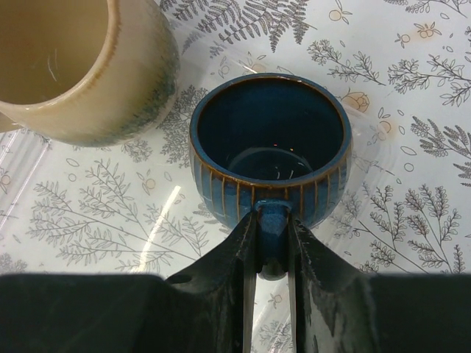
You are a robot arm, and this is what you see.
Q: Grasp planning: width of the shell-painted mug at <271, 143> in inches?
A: I'd put it at 3.4 inches.
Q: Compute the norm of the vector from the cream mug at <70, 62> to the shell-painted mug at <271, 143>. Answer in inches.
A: That's roughly 5.6 inches.
